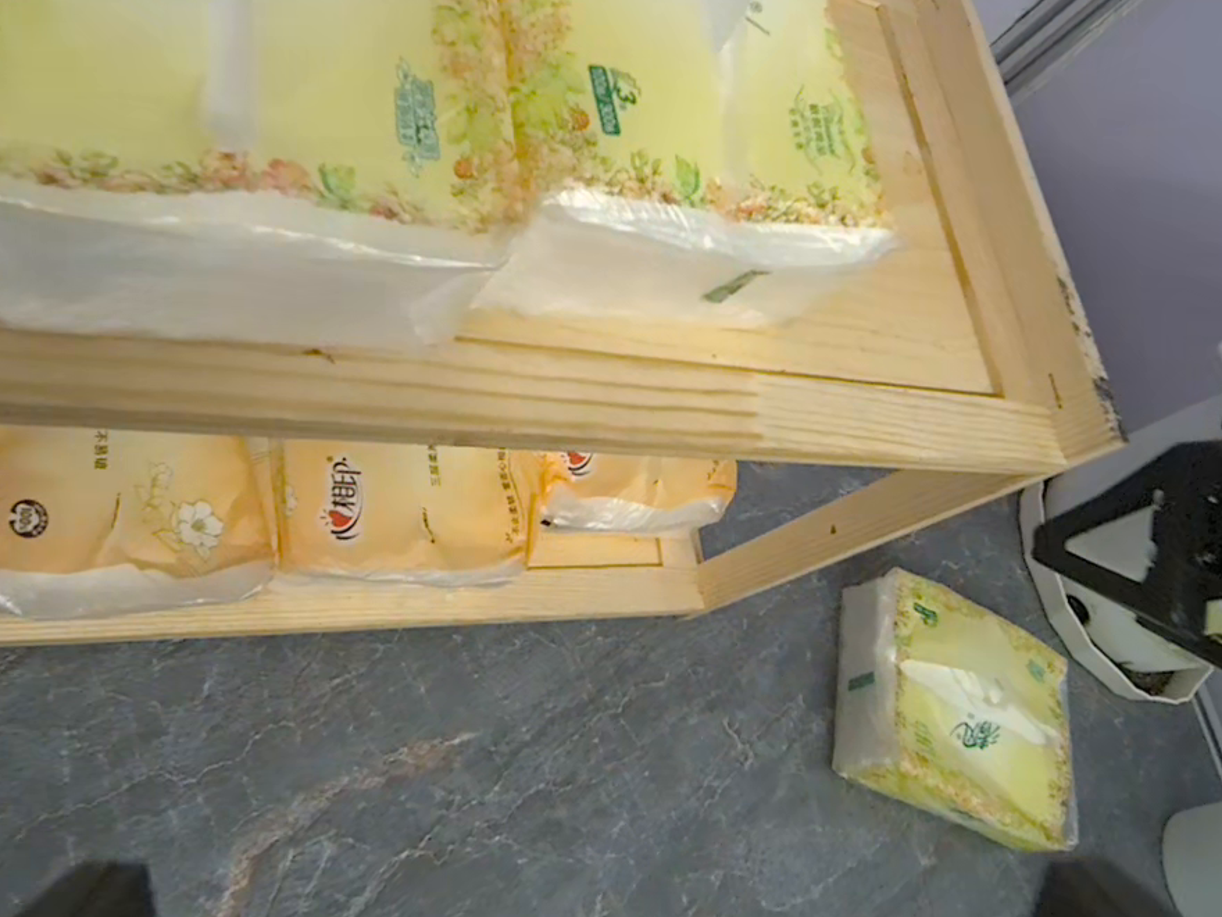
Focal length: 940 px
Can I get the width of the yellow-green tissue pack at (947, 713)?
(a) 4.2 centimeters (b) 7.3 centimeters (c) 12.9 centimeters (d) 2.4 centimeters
c
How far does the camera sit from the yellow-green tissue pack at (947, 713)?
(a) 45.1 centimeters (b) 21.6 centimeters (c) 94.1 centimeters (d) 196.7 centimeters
a
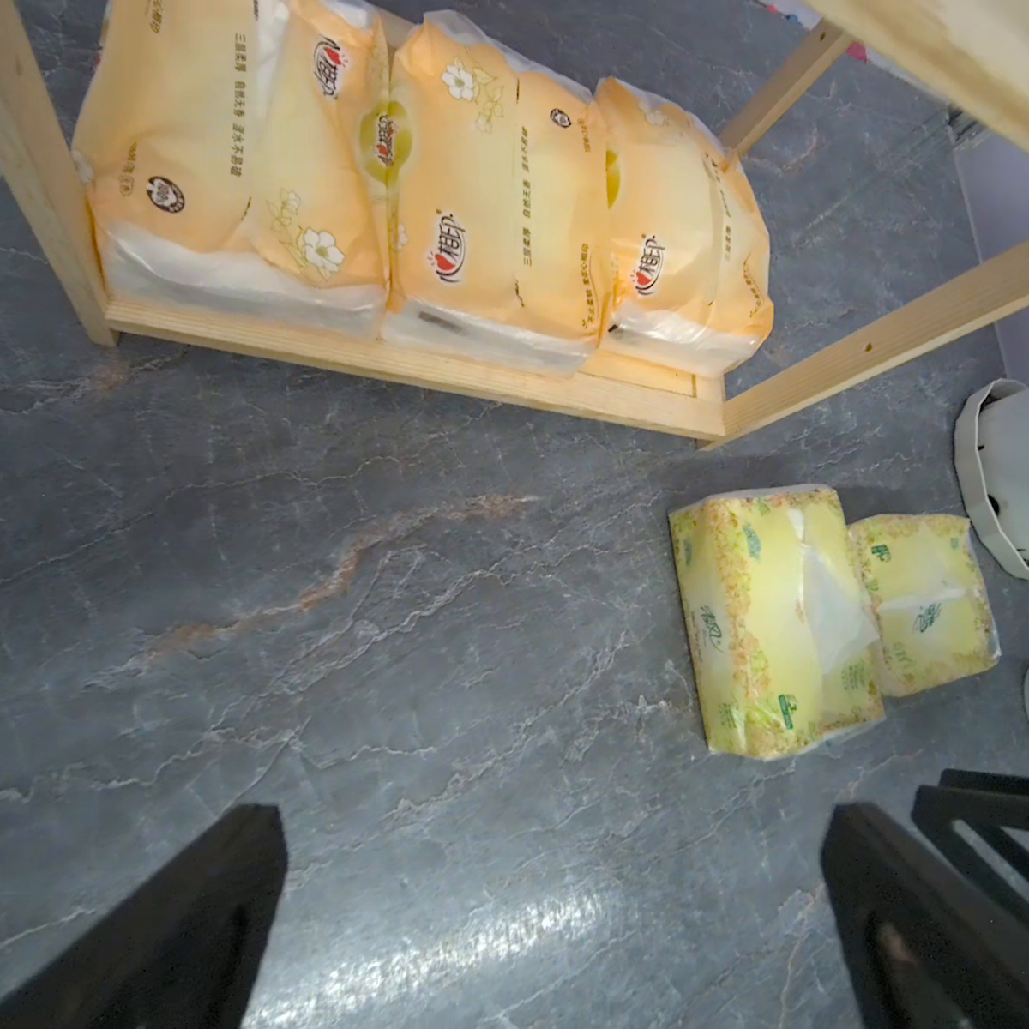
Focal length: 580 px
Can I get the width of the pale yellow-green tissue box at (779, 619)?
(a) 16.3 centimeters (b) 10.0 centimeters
b
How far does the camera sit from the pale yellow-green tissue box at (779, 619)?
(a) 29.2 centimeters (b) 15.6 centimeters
a
